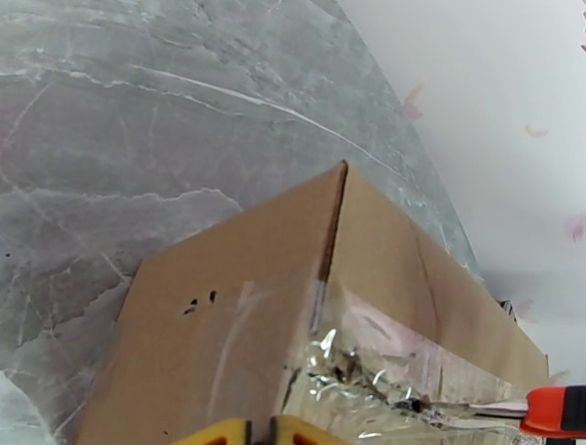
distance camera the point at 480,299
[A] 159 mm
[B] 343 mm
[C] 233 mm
A

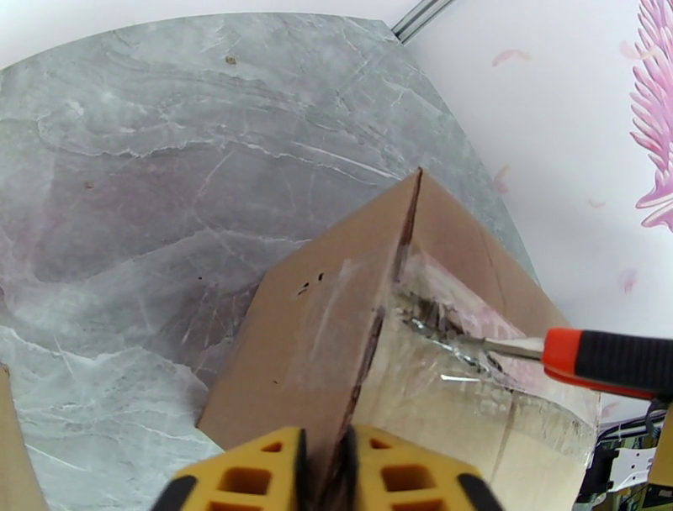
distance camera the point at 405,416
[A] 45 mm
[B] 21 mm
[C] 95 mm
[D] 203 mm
C

